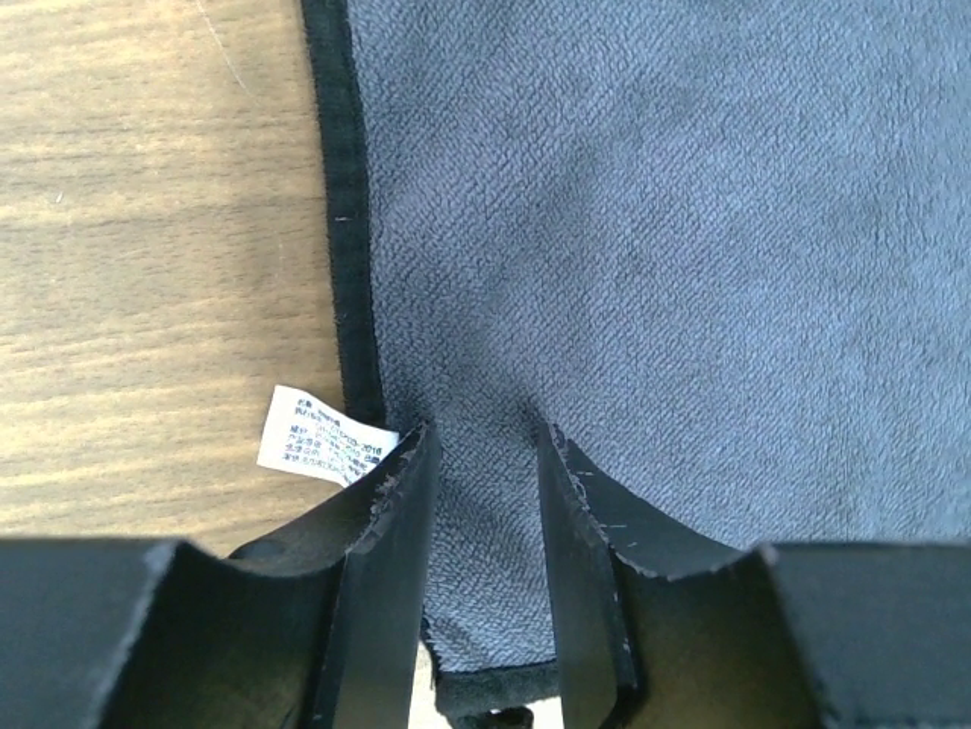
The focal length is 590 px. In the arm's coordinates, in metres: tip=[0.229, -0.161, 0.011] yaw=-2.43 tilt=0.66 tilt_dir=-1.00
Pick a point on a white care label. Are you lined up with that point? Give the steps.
White care label: pixel (311, 439)
Spot straight below the gripper: (478, 431)
Offset right in the picture ~ -0.042 m
Offset up in the picture ~ -0.002 m
Picture right, in the arm's axes = (cos(yaw), sin(yaw)) = (cos(-2.43), sin(-2.43)) = (-0.757, -0.653)
Picture up, in the arm's axes = (-sin(yaw), cos(yaw)) = (0.653, -0.757)
Move = offset right * picture right + offset up * picture up = -0.042 * (-0.757, -0.653) + (-0.002) * (0.653, -0.757) = (0.030, 0.029) m
Target = tip + move = (0.229, -0.161) + (0.030, 0.029) = (0.259, -0.132) m
Distance to move = sqrt(0.030**2 + 0.029**2) = 0.042 m
Lined up (within 0.02 m)? 0.042 >= 0.02, so no
